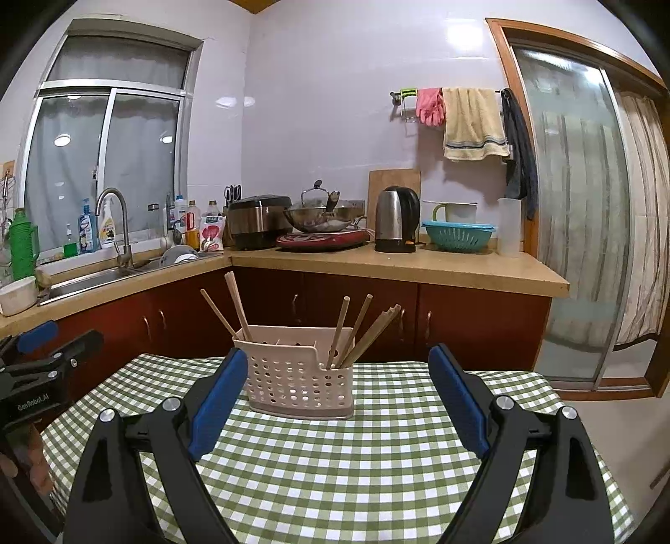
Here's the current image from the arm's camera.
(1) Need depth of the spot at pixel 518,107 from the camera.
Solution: The spot at pixel 518,107 sits about 695 mm away.
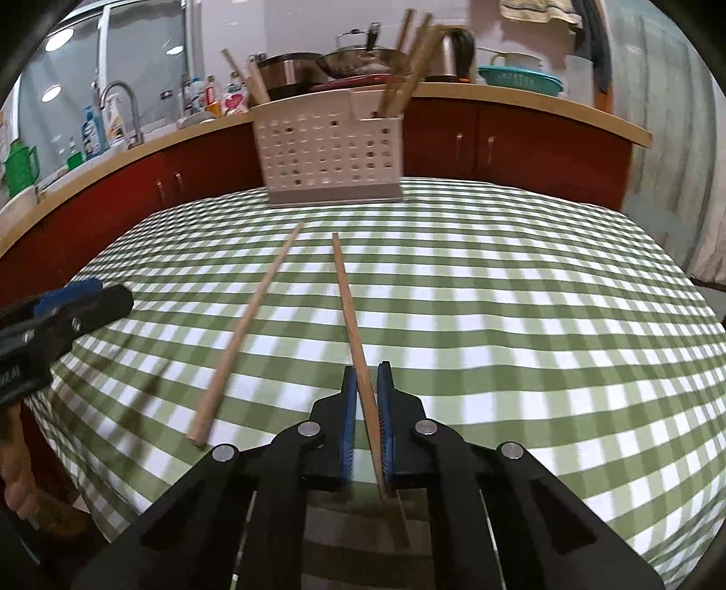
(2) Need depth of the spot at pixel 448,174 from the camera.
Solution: The spot at pixel 448,174 sits about 599 mm away.
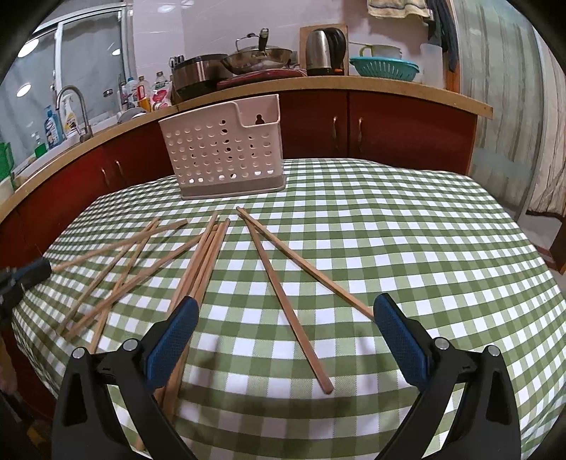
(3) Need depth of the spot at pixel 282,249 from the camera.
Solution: The spot at pixel 282,249 sits about 223 mm away.
